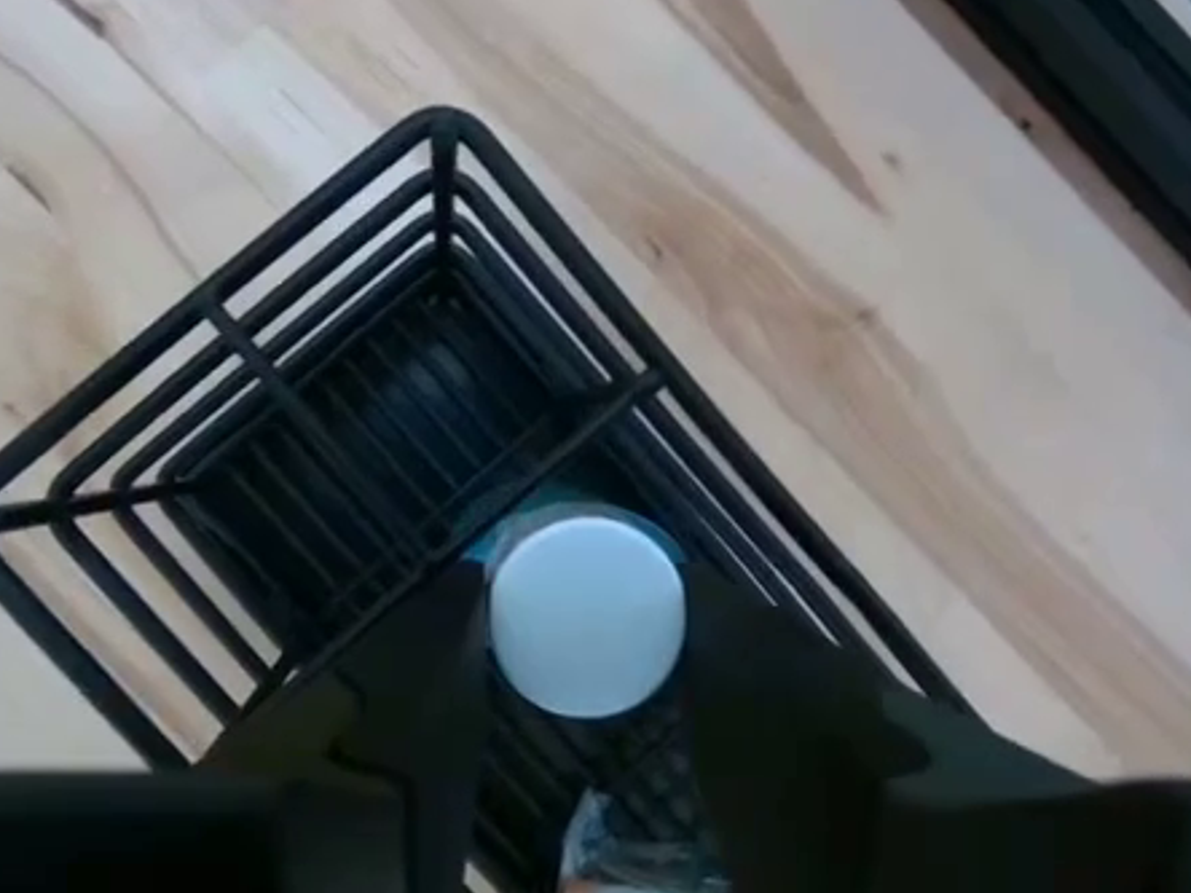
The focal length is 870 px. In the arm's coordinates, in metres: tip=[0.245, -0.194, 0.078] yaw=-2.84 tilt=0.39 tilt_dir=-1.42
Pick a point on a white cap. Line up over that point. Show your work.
White cap: at (588, 620)
Spot straight below the gripper: (580, 596)
Error right in the picture ~ 0.000 m
Error up in the picture ~ -0.001 m
Picture right, in the arm's axes = (cos(yaw), sin(yaw)) = (cos(-2.84), sin(-2.84)) = (-0.955, -0.297)
Picture up, in the arm's axes = (-sin(yaw), cos(yaw)) = (0.297, -0.955)
Move = error right * picture right + error up * picture up = 0.000 * (-0.955, -0.297) + (-0.001) * (0.297, -0.955) = (0.000, 0.001) m
New position = tip + move = (0.245, -0.194) + (0.000, 0.001) = (0.245, -0.193) m
Length of the move = sqrt(0.000**2 + 0.001**2) = 0.001 m
Lined up already (within 0.02 m)? 0.001 < 0.02, so yes
